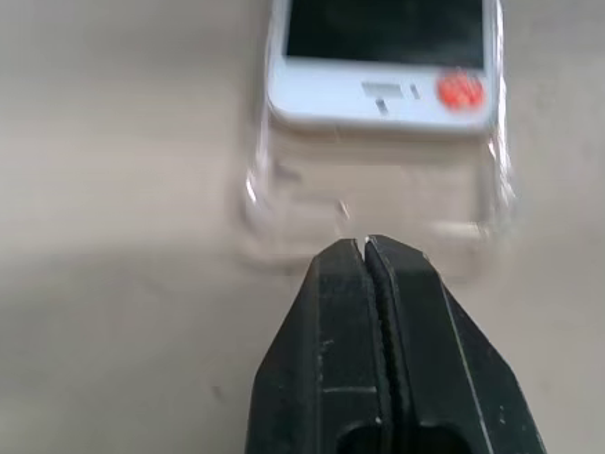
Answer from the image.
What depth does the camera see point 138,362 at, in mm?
105 mm
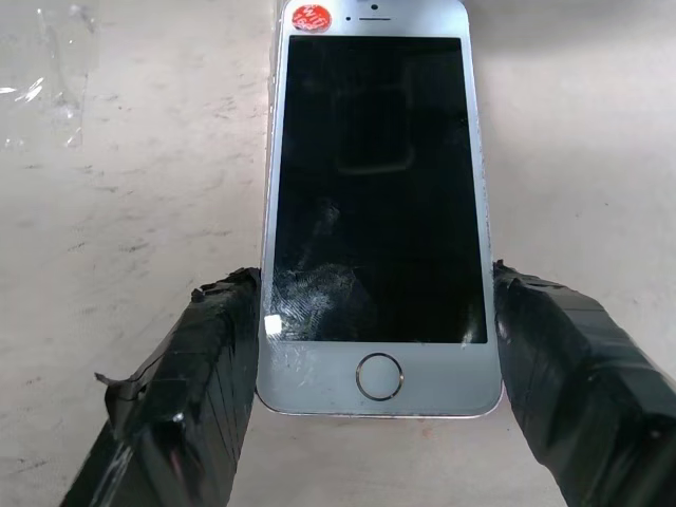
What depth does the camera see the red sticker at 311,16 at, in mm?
120 mm
